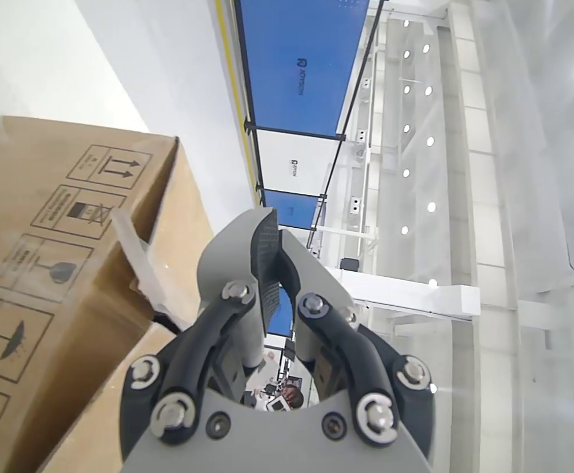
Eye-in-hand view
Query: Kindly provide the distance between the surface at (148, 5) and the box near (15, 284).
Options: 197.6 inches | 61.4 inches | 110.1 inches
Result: 61.4 inches
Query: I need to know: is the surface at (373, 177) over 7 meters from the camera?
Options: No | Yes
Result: Yes
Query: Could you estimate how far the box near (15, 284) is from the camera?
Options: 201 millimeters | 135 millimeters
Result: 135 millimeters
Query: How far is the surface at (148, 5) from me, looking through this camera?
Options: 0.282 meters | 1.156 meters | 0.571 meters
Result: 1.156 meters
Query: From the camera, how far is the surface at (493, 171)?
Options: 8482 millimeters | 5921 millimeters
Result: 8482 millimeters
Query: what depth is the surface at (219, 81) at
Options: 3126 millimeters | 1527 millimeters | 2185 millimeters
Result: 2185 millimeters
